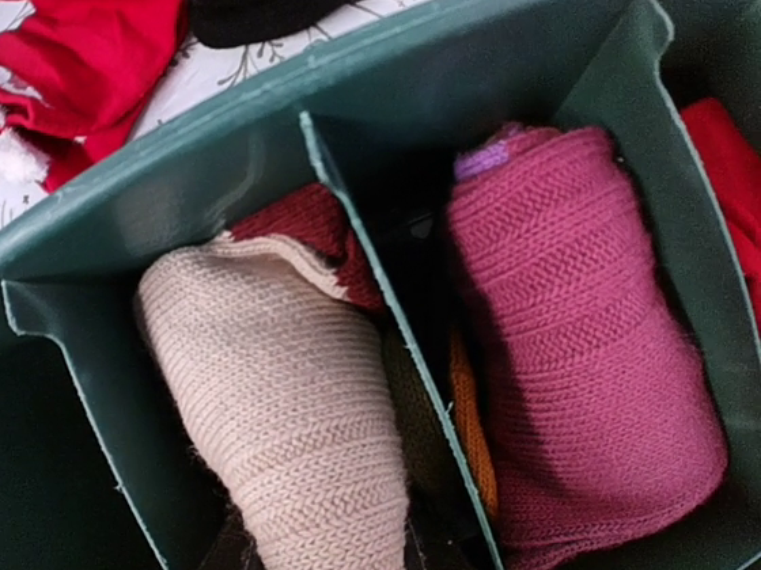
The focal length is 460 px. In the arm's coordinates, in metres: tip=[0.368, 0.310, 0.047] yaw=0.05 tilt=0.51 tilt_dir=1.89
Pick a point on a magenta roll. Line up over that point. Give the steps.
Magenta roll: pixel (605, 430)
Where the gripper would land: (334, 494)
Gap right in the picture ≈ 0.052 m
Gap up in the picture ≈ 0.019 m
Picture right, in the arm's axes = (cos(yaw), sin(yaw)) = (cos(0.05), sin(0.05)) = (0.999, 0.050)
Picture up, in the arm's axes = (-sin(yaw), cos(yaw)) = (-0.050, 0.999)
Move = gap right × picture right + gap up × picture up = 0.052 × (0.999, 0.050) + 0.019 × (-0.050, 0.999) = (0.051, 0.022) m
Target = tip + move = (0.368, 0.310) + (0.051, 0.022) = (0.419, 0.332) m
Distance to move = √(0.051² + 0.022²) = 0.056 m
Already lined up (within 0.02 m)? 0.056 ≥ 0.02, so no
